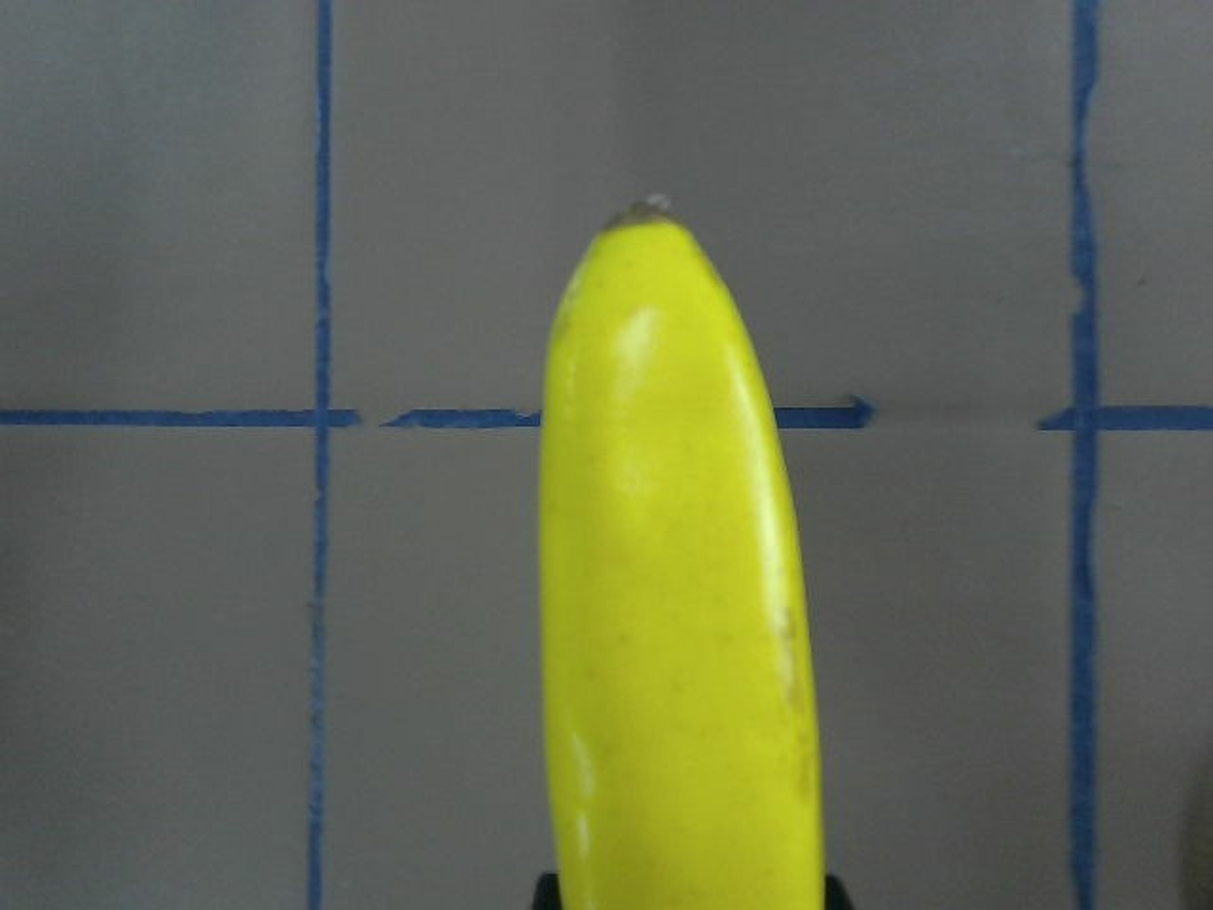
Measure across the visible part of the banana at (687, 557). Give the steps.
Real size ≈ 4.1 cm
Endpoints: (540, 563), (798, 553)
Apparent size = √((798 − 540)² + (563 − 553)²) = 258 px
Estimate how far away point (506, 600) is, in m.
0.469
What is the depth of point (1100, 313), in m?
0.373
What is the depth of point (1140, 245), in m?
0.368
